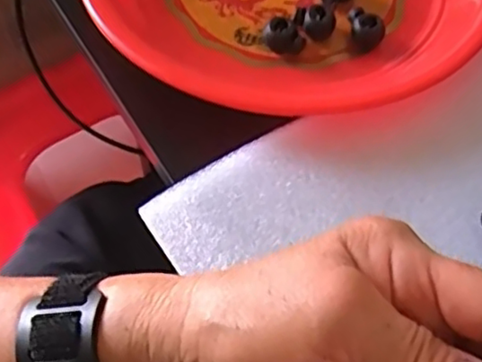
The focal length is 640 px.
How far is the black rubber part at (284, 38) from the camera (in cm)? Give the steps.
Opposite edges: (262, 38), (305, 38)
True span ≈ 2.3 cm
Span in pixels = 305 − 262 = 43 px
Depth = focal length × true span ÷ span in pixels = 640 × 2.3 ÷ 43 = 34.2 cm
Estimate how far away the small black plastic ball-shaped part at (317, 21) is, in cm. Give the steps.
Opposite edges: (298, 9), (327, 40)
True span ≈ 2.3 cm
Span in pixels = √((327 − 298)² + (40 − 9)²) = 42 px
Depth = focal length × true span ÷ span in pixels = 640 × 2.3 ÷ 42 = 35.0 cm
